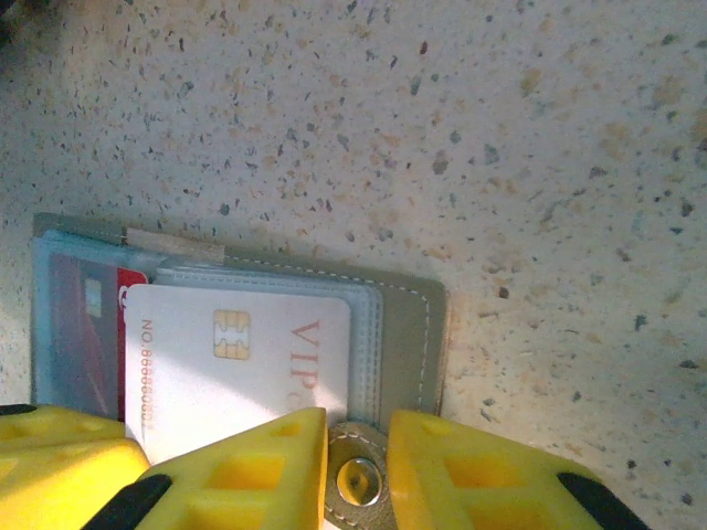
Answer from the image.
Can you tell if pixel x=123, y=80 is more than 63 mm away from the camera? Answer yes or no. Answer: yes
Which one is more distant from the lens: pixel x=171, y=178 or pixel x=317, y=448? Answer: pixel x=171, y=178
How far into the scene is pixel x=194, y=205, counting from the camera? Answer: 125 mm
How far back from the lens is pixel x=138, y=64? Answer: 131 mm
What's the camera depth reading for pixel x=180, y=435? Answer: 104 mm
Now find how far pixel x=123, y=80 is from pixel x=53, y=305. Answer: 76 mm
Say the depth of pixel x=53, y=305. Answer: 140 mm
